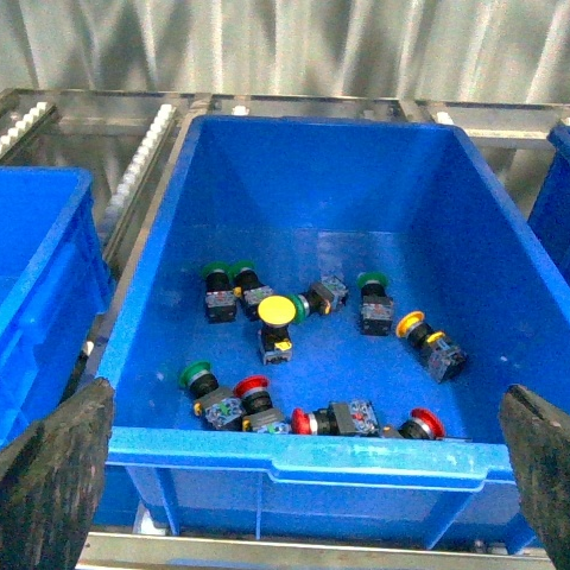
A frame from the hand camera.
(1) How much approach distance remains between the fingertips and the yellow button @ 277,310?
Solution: 0.387 metres.
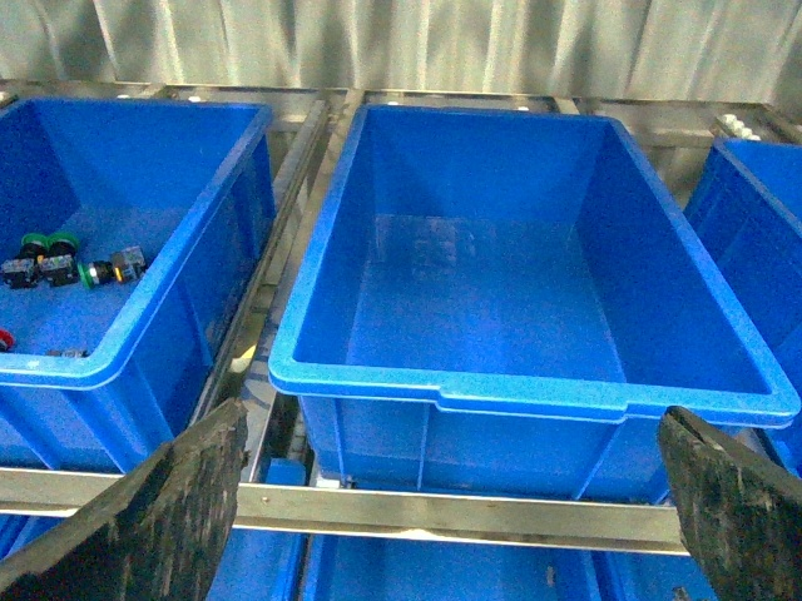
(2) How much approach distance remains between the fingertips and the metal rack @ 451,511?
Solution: 0.194 metres.
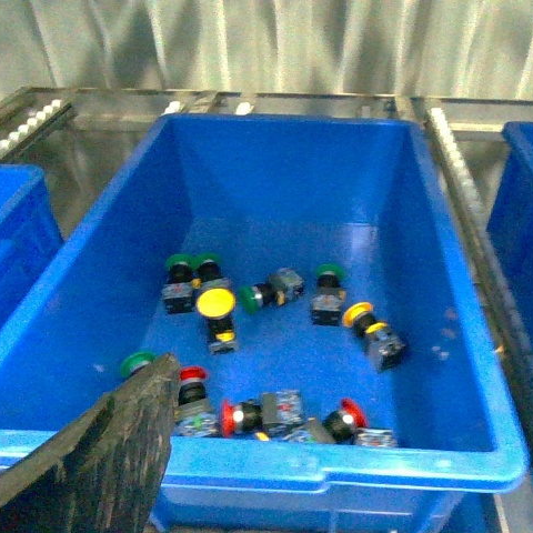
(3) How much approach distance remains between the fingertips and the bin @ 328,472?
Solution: 0.073 metres.
